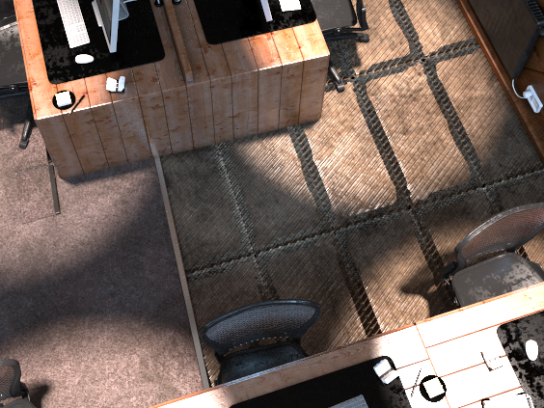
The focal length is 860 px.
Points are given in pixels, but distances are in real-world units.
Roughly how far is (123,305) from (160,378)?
0.49 meters

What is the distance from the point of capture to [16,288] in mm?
5119

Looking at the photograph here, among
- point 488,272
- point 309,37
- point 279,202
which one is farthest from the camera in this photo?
point 279,202

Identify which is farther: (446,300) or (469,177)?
(469,177)

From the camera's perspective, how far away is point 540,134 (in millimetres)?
5554

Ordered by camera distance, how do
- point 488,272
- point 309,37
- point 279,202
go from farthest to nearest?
point 279,202 → point 309,37 → point 488,272

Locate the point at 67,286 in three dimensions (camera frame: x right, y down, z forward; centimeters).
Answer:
(-122, 49, 513)

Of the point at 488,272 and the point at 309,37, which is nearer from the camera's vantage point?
the point at 488,272

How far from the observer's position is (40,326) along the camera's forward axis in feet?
16.5

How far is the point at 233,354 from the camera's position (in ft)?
14.8

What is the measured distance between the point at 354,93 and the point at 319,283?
1.39 m

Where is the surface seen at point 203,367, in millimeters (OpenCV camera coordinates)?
(-393, 932, 4932)

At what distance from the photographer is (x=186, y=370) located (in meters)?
4.93

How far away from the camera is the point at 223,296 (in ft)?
16.8

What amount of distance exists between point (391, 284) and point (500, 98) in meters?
1.57

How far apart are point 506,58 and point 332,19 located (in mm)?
1179

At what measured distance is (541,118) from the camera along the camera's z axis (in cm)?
553

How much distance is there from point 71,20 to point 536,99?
117 inches

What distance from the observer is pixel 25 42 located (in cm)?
500

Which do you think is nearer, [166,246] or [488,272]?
[488,272]

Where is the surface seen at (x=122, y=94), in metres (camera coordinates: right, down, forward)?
(-0.85, -0.63, 4.86)

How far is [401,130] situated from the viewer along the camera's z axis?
5652 mm

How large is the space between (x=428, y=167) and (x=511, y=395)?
5.89 ft
